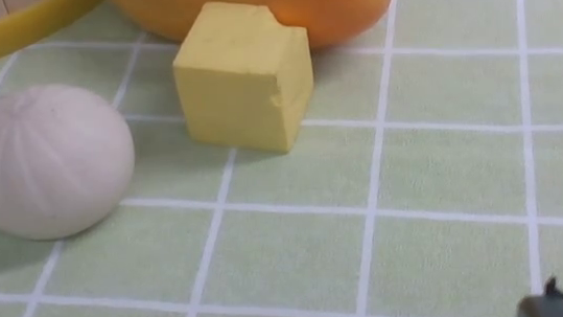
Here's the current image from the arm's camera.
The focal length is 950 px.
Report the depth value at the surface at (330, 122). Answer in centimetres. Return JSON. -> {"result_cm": 32}
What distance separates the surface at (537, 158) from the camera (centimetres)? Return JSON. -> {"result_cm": 29}
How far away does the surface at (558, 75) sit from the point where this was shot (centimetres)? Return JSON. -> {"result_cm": 32}
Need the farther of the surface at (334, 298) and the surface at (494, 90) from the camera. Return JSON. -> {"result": "surface at (494, 90)"}
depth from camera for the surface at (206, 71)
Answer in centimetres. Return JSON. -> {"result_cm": 29}
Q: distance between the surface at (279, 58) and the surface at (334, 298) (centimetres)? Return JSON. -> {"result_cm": 7}
